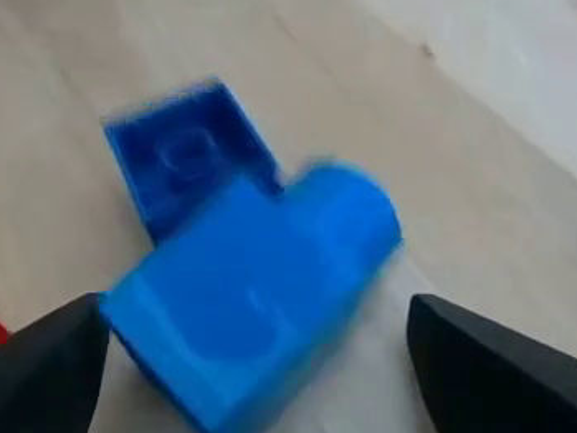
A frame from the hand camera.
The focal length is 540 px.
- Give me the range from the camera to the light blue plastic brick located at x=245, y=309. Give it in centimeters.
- Around 9.0 centimeters.
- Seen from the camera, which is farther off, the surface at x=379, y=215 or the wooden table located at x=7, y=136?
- The wooden table located at x=7, y=136 is deeper.
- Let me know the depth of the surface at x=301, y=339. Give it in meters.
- I'd say 0.090 meters.
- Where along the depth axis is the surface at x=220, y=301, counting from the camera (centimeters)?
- Close to 9.1 centimeters.
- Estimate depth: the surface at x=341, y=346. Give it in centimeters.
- I'd estimate 11.8 centimeters.
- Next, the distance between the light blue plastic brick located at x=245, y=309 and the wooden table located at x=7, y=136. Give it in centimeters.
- Around 11.1 centimeters, point to point.
